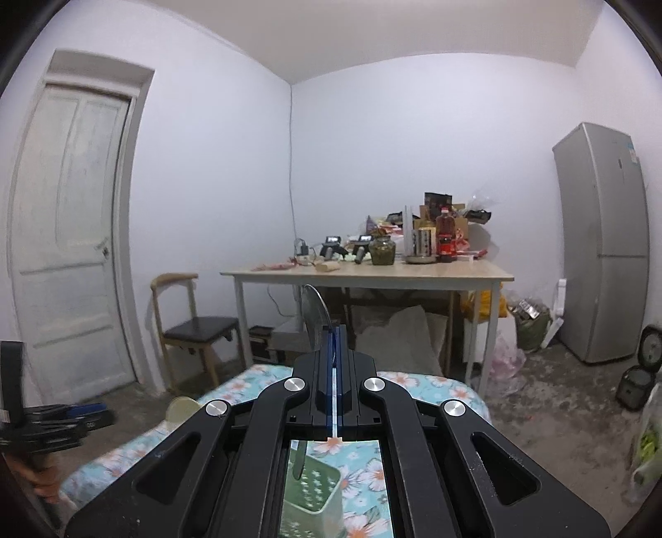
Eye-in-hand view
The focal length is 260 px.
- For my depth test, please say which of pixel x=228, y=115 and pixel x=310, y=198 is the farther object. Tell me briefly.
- When pixel x=228, y=115 and pixel x=310, y=198 are compared by camera distance, the farther is pixel x=310, y=198.
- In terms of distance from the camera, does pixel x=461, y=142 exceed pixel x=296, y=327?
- Yes
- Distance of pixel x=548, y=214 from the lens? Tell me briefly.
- Along the camera's viewing axis, pixel x=548, y=214 is 1.5 meters out.
